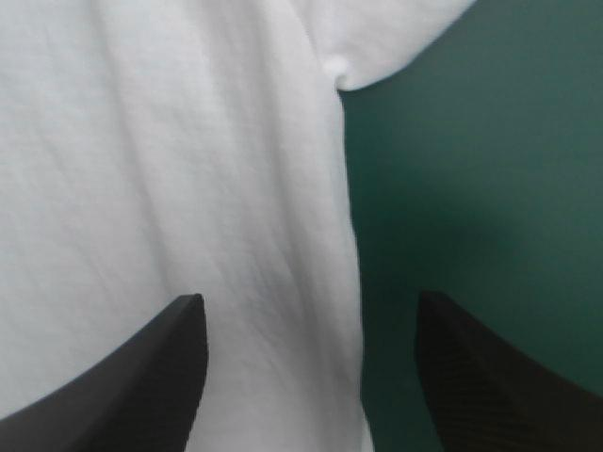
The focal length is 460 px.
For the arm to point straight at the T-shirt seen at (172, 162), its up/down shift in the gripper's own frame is 4cm up.
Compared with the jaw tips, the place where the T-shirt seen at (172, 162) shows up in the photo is higher.
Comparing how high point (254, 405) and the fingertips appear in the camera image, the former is lower.
